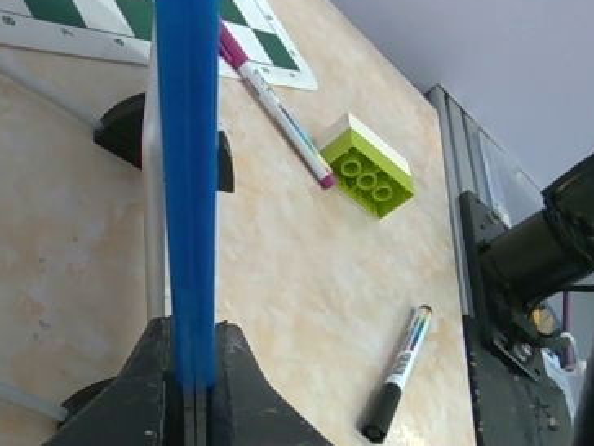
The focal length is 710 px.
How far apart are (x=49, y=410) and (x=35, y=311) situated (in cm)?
3.9

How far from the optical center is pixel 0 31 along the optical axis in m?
0.315

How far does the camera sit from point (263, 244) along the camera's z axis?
38.4 centimetres

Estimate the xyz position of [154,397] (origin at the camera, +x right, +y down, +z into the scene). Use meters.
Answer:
(-0.019, 0.023, 0.089)

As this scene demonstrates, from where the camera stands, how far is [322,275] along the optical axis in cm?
41.3

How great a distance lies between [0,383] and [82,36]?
0.212 metres

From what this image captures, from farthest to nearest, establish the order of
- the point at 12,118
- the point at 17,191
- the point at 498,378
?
the point at 498,378 → the point at 12,118 → the point at 17,191

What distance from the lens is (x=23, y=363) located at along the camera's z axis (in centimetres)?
22.7

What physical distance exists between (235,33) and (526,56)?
0.443m

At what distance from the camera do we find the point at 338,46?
66.8cm

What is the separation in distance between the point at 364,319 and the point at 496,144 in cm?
53.3

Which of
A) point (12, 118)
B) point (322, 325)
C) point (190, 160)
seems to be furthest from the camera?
point (322, 325)

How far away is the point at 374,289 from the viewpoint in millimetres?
449

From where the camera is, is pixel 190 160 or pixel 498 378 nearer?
pixel 190 160

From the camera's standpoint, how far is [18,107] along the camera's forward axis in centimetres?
29.6

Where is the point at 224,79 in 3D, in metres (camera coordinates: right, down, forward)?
(-0.049, -0.093, 0.460)

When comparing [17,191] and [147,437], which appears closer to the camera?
[147,437]

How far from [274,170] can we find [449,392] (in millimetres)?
174

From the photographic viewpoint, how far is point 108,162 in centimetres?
32.2

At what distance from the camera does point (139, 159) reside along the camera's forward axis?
1.101ft

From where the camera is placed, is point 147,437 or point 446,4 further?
point 446,4

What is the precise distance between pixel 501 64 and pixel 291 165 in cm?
45.9

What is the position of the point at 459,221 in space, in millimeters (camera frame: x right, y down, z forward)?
(137, -1, 639)
